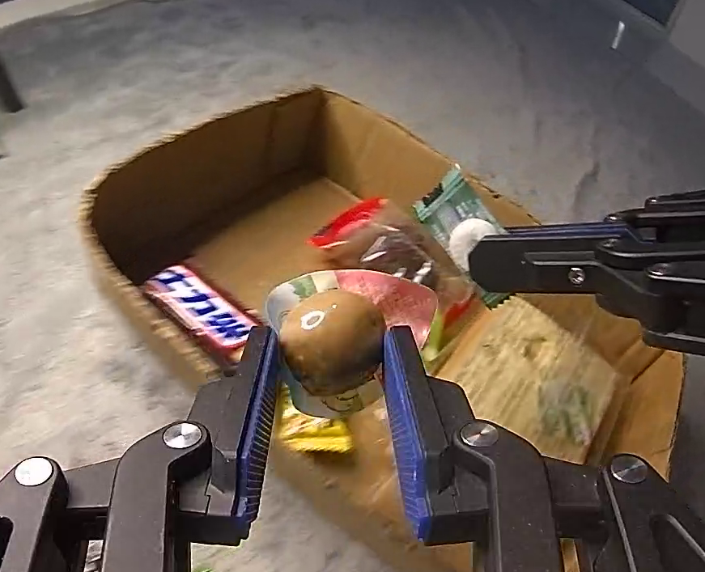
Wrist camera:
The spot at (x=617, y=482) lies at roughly 70 millimetres from the camera.
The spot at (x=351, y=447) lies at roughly 213 millimetres from the camera.
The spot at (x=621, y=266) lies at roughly 113 millimetres from the camera.
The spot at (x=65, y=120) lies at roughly 296 millimetres from the camera.
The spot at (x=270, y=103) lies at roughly 256 millimetres from the camera.
